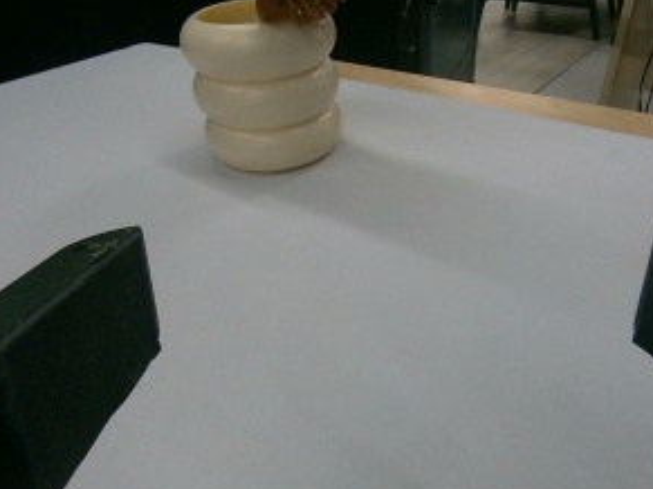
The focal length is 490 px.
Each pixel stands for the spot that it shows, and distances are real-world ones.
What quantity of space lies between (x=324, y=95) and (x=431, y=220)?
11.8 centimetres

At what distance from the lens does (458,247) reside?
0.868 ft

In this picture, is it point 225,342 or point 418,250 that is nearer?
point 225,342

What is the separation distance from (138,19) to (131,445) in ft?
4.153

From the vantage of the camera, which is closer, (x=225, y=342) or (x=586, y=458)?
(x=586, y=458)

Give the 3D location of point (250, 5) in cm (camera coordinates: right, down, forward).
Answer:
(-5.5, -17.4, 36.0)

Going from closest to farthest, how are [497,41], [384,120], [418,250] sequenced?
[418,250] → [384,120] → [497,41]

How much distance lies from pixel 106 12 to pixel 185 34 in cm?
104.3

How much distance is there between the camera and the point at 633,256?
24.3 centimetres

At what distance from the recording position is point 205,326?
23.6 centimetres

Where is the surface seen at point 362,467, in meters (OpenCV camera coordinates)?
(0.013, 0.079, 0.171)

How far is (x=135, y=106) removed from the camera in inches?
19.15

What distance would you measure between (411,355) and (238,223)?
0.146 m

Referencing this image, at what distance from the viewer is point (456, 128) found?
1.274ft

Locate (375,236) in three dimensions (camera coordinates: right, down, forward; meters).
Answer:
(0.029, -0.004, 0.281)

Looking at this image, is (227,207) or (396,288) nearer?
(396,288)

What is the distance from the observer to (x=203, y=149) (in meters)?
0.396

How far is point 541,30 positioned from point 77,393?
3711mm

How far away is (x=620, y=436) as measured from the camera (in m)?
0.167

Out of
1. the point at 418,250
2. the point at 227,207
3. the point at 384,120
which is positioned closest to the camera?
the point at 418,250

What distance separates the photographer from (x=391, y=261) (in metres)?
0.261

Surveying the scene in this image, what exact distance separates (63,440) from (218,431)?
0.130m

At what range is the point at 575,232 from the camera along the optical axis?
265mm
